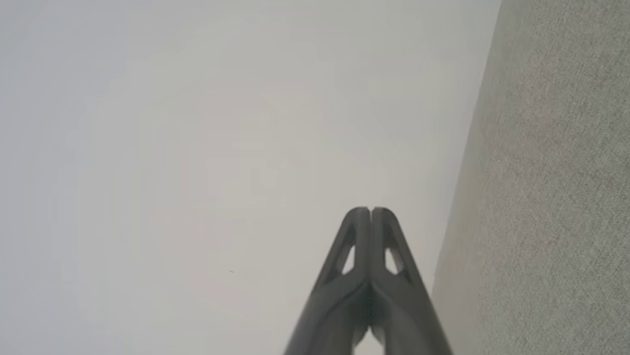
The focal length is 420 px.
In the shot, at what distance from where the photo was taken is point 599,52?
174 millimetres

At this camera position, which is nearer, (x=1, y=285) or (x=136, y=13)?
(x=136, y=13)

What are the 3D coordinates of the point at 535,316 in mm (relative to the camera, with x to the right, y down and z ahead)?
(127, 81, 231)

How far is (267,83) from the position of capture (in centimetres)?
55.2

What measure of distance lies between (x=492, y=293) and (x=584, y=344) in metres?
0.107

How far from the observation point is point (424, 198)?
62.2 cm

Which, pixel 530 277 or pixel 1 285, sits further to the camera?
pixel 1 285

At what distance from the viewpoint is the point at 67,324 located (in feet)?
2.372

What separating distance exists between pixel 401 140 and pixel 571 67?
1.235 feet

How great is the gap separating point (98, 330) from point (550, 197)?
29.40 inches

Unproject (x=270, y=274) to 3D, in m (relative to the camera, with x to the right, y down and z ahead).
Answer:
(-0.068, 0.153, 0.680)

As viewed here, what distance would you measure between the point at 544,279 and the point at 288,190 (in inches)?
16.67

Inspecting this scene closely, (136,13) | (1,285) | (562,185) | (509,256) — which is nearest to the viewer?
(562,185)

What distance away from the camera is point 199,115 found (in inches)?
22.63

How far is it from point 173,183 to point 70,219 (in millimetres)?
154

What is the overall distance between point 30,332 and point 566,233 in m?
0.815

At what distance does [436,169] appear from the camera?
1.974 feet

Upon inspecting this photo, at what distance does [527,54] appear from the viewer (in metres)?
0.250

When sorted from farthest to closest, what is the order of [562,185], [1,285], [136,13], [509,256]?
[1,285], [136,13], [509,256], [562,185]

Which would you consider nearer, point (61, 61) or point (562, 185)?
point (562, 185)

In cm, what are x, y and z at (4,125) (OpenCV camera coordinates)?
(-39.6, -6.8, 56.6)

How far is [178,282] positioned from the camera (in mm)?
689

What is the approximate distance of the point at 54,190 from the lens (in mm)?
609
